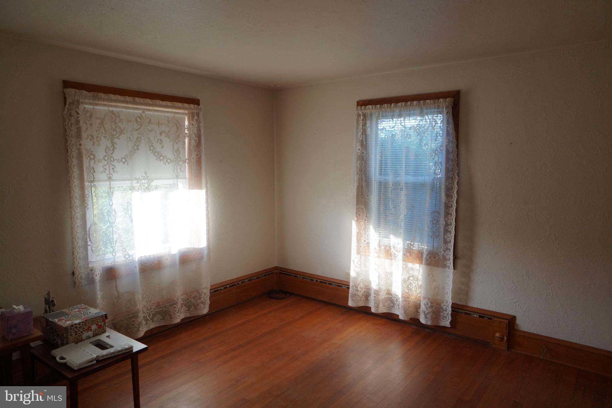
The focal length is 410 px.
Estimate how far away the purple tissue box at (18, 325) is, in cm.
220.8
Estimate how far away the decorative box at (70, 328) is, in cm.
266.2
